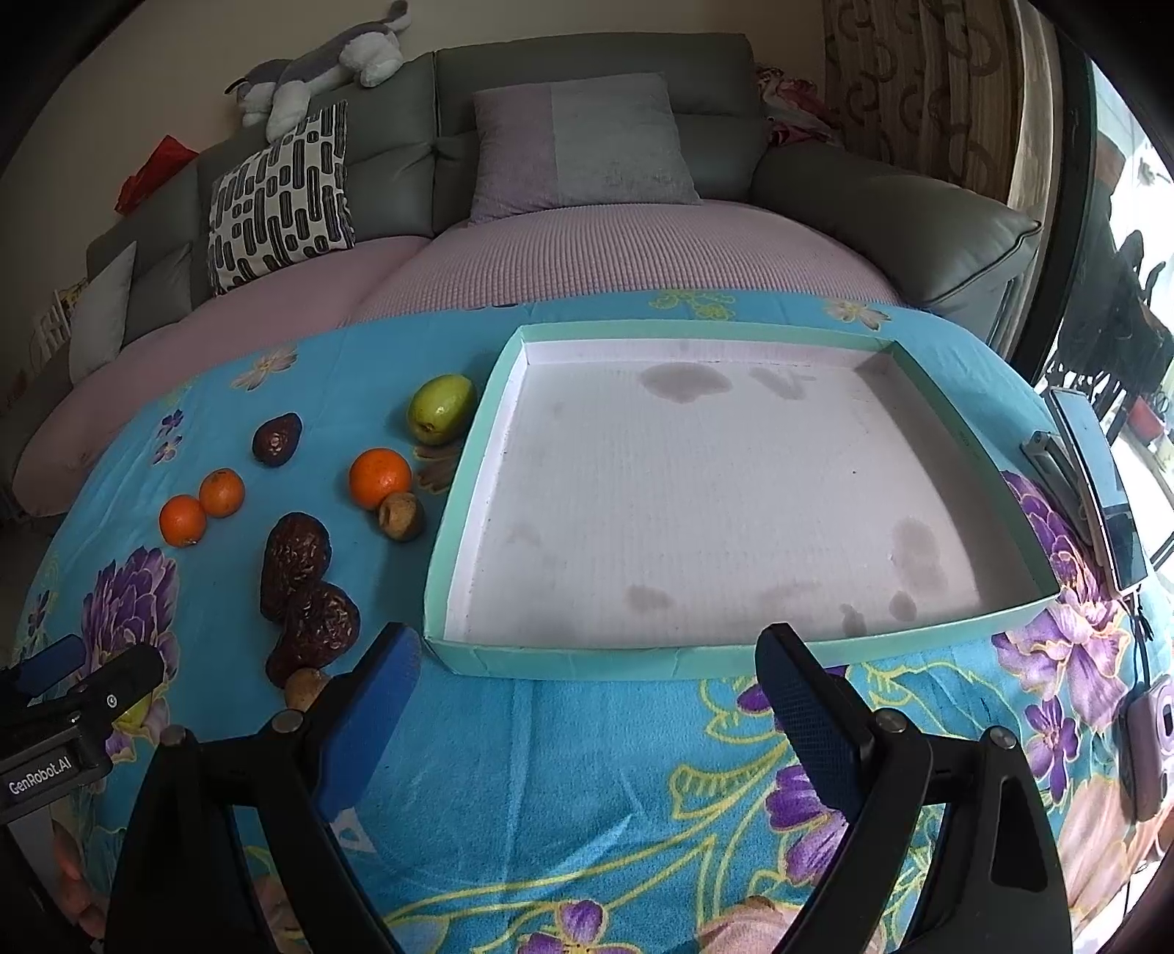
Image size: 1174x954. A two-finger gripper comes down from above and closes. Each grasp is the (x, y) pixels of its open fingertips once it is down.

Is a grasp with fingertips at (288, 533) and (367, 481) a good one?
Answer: No

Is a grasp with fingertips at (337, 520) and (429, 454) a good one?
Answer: Yes

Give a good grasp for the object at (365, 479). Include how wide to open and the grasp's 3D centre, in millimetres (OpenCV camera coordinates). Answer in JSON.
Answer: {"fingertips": [[338, 506], [431, 467]], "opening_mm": 59, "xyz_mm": [-111, -10, 231]}

